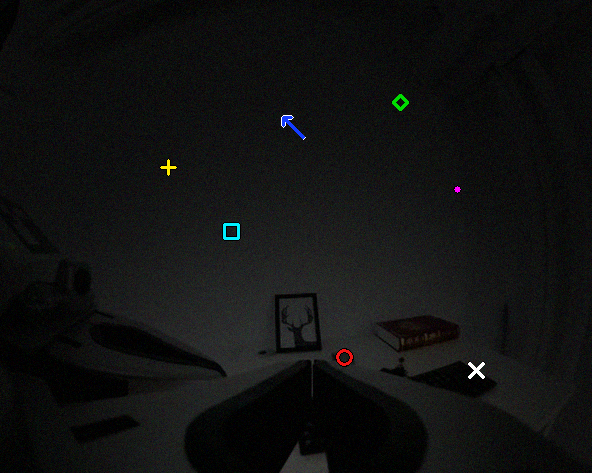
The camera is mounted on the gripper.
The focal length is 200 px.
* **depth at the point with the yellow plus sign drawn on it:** 74.6 cm
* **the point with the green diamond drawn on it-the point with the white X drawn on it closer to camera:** the point with the white X drawn on it
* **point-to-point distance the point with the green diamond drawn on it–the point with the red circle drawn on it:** 115.9 cm
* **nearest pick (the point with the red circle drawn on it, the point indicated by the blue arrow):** the point with the red circle drawn on it
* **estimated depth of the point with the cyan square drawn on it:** 71.9 cm
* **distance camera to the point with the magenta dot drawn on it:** 78.2 cm
